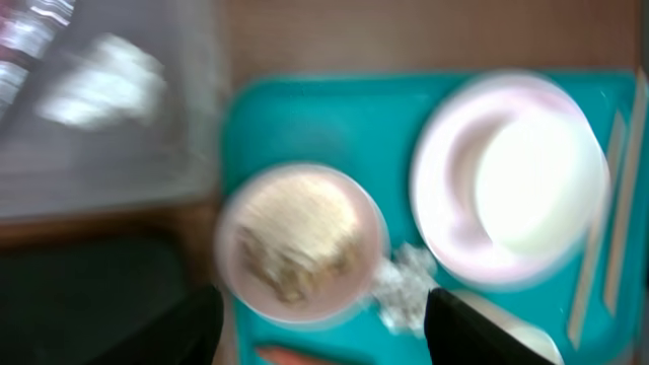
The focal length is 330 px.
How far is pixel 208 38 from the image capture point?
0.828 ft

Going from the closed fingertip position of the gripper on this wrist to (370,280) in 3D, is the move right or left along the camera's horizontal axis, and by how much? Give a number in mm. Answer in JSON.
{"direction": "right", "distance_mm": 35}

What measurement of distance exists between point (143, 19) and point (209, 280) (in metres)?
0.210

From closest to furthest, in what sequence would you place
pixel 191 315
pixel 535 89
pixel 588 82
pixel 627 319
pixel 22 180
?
pixel 191 315 → pixel 22 180 → pixel 535 89 → pixel 588 82 → pixel 627 319

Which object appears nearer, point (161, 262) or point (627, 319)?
point (161, 262)

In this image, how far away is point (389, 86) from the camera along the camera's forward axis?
275mm

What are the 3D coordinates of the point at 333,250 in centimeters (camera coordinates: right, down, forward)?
(0.6, 5.5, 26.9)

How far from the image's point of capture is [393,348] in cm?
31.9

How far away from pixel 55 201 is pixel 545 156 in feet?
1.324

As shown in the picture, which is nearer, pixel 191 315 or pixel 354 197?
pixel 191 315

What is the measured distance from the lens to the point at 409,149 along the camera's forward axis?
0.292m

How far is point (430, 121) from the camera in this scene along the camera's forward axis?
29.2 centimetres

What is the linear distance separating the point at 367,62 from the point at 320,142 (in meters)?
0.079

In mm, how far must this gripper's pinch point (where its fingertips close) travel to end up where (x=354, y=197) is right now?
165

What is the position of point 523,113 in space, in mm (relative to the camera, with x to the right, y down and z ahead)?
(181, -65, 300)

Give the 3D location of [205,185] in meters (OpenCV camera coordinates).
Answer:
(-0.098, 0.001, 0.267)

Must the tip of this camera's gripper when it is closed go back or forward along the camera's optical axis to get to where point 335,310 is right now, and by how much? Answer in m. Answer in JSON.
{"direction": "forward", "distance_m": 0.158}

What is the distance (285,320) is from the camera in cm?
24.6

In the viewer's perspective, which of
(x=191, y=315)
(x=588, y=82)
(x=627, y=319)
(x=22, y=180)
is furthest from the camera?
(x=627, y=319)

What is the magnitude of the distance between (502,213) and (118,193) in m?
0.307

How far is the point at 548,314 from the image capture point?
34.6 centimetres

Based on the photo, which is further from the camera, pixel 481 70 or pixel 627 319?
pixel 627 319

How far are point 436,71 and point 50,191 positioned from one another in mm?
325

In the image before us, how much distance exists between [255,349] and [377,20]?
0.994 feet

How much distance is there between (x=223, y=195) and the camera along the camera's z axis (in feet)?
0.888

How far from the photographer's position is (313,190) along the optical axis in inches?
10.36

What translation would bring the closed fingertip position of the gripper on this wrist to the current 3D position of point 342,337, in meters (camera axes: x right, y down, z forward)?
(0.016, 0.110, 0.212)
